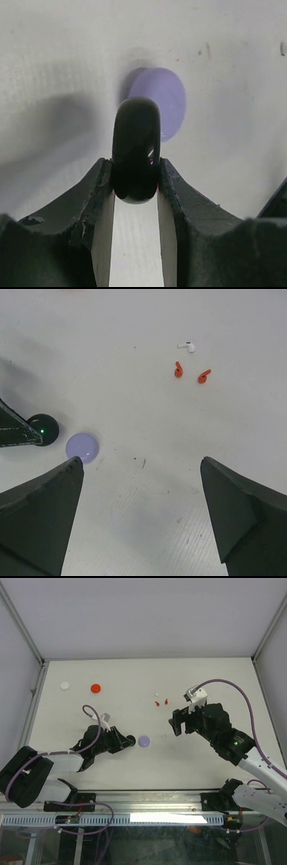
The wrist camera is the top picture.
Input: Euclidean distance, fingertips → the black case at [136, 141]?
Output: 3 cm.
